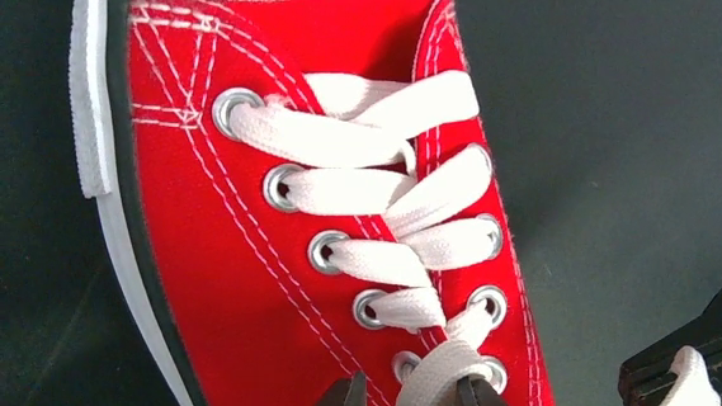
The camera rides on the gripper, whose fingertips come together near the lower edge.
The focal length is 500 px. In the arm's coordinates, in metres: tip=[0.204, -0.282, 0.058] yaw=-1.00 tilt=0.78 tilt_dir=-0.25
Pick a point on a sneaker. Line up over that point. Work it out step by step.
Sneaker: pixel (286, 168)
Where the gripper would land: (410, 404)
Error right in the picture ≈ -0.021 m
Error up in the picture ≈ 0.045 m
Picture right, in the arm's axes = (cos(yaw), sin(yaw)) = (cos(-1.00), sin(-1.00)) = (0.540, -0.841)
Picture up, in the arm's axes = (-sin(yaw), cos(yaw)) = (0.841, 0.540)
Move = error right * picture right + error up * picture up = -0.021 * (0.540, -0.841) + 0.045 * (0.841, 0.540) = (0.027, 0.042) m
Goal = tip + move = (0.204, -0.282) + (0.027, 0.042) = (0.231, -0.240) m
Length of the move = sqrt(0.027^2 + 0.042^2) = 0.050 m
Already lined up (within 0.02 m)? 0.050 >= 0.02, so no
